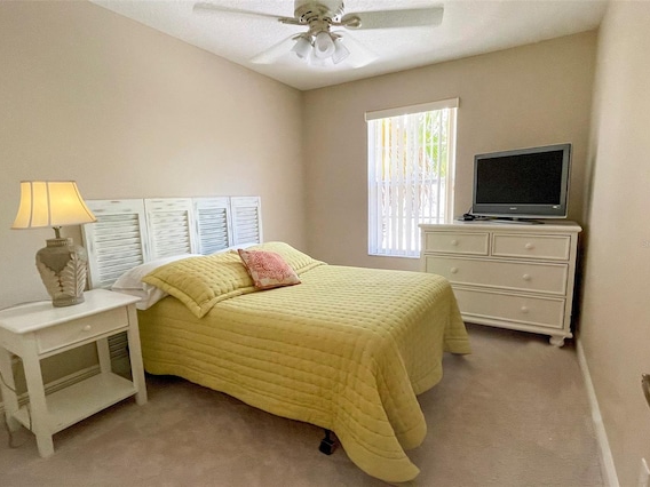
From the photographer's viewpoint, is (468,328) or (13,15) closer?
(13,15)

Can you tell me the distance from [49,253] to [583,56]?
13.0 ft

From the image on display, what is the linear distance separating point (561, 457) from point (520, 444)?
16cm

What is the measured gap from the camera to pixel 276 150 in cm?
372

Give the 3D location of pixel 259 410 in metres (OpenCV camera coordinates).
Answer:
(-0.38, 0.96, 1.91)

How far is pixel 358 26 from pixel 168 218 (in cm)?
186

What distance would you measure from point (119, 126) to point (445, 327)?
2.62m

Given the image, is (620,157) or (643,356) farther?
(620,157)

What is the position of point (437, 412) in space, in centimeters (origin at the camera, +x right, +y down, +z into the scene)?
(62, 93, 187)

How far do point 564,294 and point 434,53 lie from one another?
89.6 inches

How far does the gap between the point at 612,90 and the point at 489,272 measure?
141 cm

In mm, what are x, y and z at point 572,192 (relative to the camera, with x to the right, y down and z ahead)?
(2091, -431, 2906)

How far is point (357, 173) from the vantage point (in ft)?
12.7

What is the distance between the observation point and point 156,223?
8.15 ft

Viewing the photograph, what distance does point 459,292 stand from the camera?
2907 mm

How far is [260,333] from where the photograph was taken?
166cm

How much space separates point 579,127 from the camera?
2.84m

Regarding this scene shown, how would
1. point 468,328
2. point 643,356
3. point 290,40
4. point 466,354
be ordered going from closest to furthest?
point 643,356
point 290,40
point 466,354
point 468,328

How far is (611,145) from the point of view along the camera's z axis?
1.86m

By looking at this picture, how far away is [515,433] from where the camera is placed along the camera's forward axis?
1694mm

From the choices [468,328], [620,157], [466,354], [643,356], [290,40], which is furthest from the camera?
[468,328]

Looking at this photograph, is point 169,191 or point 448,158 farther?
point 448,158

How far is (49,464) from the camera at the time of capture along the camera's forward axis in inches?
59.4
